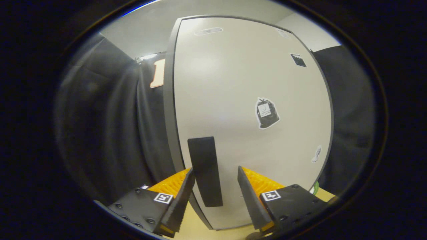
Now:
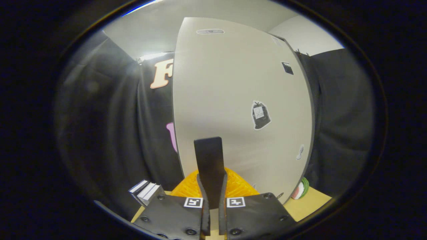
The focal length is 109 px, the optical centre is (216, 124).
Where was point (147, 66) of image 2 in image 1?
[147, 65]
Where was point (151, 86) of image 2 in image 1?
[151, 85]
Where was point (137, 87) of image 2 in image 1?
[137, 87]
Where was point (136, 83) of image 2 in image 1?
[135, 83]
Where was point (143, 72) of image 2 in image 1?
[143, 72]
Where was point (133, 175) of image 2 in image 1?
[134, 177]
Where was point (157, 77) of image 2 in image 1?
[157, 76]
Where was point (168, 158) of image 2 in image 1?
[170, 159]
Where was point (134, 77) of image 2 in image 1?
[134, 77]
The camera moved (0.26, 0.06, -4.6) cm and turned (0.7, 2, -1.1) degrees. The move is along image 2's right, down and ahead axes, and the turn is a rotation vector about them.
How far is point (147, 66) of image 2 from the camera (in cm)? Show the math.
Same point in image 1: (147, 65)
Lens distortion: too large to triangulate
Depth by eye ≈ 73.2 cm
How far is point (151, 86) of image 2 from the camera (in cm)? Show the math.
Same point in image 1: (151, 85)
Lens distortion: too large to triangulate
Depth by eye ≈ 71.8 cm
